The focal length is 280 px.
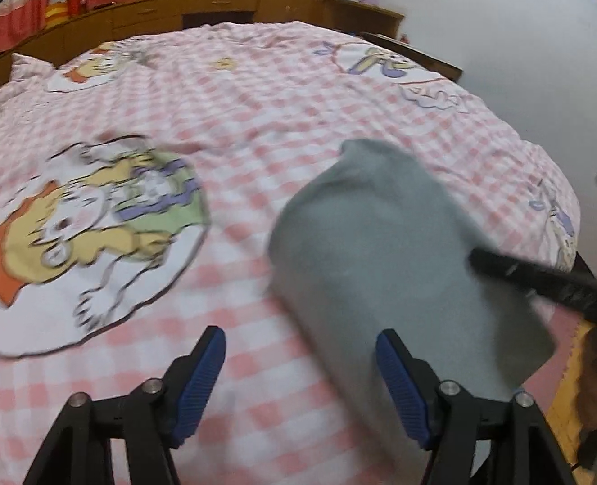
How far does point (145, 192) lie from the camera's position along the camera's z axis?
0.232 m

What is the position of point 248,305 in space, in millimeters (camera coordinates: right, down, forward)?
(-34, 43, 181)

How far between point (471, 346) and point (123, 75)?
26.62 inches

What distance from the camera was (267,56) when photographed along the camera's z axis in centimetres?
50.6

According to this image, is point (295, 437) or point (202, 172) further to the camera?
point (202, 172)

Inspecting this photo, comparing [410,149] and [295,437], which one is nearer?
[295,437]

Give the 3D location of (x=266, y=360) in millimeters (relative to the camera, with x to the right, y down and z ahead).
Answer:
(-20, 72, 158)

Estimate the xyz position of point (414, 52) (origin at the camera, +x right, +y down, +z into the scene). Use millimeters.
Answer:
(692, -1159, 1269)

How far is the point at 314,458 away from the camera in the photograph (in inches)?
4.92

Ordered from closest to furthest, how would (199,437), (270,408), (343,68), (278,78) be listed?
(199,437)
(270,408)
(278,78)
(343,68)

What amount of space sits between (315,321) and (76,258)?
0.187 m

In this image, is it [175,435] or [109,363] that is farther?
[109,363]

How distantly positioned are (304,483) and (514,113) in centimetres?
192.6

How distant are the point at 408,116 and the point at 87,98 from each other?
575 millimetres

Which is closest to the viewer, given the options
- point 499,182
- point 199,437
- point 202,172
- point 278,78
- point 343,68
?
point 199,437

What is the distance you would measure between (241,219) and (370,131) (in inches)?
9.90

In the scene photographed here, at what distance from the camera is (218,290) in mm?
183

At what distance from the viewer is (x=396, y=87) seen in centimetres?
43.9

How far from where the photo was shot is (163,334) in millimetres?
151

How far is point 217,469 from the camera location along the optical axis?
0.108m

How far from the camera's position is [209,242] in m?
0.207

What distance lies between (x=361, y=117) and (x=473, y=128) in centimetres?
21.2

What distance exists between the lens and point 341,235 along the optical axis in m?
0.154
